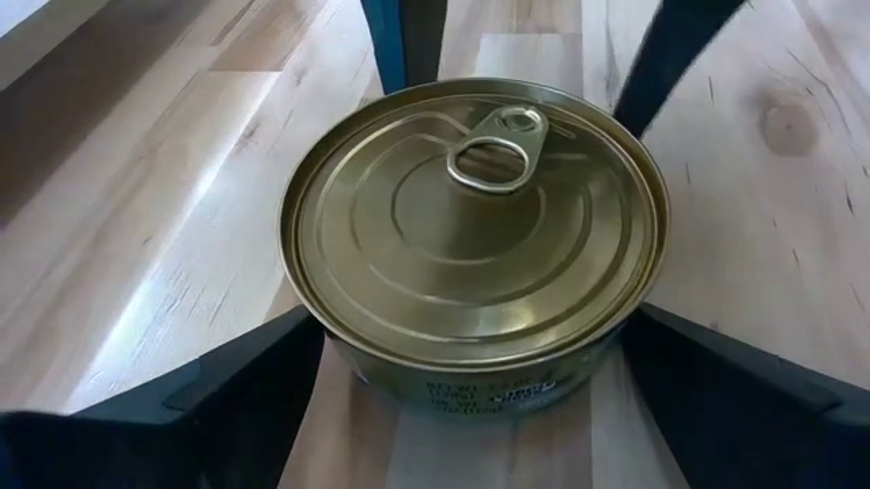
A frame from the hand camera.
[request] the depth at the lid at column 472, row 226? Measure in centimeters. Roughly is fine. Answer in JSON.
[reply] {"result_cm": 9}
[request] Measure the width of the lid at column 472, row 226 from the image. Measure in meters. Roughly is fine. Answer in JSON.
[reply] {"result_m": 0.08}
